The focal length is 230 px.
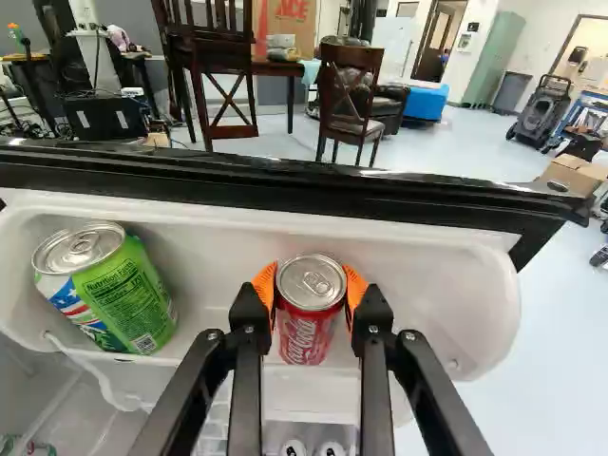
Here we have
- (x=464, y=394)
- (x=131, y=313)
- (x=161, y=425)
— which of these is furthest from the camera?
(x=464, y=394)

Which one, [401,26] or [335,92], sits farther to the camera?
[401,26]

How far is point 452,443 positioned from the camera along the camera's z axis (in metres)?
0.078

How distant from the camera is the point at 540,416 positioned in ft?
2.598

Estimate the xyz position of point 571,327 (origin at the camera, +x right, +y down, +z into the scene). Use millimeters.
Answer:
(1321, 460, 1123)

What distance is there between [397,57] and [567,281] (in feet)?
22.248

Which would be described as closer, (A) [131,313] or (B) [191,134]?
(A) [131,313]

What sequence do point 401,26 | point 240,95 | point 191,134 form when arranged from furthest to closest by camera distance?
point 401,26 > point 240,95 > point 191,134

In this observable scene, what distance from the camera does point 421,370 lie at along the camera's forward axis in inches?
4.10

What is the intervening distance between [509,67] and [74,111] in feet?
26.123

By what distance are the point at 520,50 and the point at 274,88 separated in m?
5.977

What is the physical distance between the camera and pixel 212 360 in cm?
11.2

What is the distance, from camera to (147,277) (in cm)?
23.3

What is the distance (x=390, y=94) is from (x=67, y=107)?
10.051 ft

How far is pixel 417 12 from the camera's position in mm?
5513

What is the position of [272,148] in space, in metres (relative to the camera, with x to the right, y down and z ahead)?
(-0.424, -0.908, 2.322)

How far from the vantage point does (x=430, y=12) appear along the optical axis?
210.76 inches

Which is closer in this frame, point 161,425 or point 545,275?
point 161,425

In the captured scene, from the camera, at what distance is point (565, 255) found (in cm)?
159.6

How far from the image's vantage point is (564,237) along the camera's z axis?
1778 mm

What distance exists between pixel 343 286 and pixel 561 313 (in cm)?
170.5

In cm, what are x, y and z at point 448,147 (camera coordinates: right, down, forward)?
(182.6, -121.4, 305.7)

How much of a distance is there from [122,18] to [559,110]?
560.6 cm
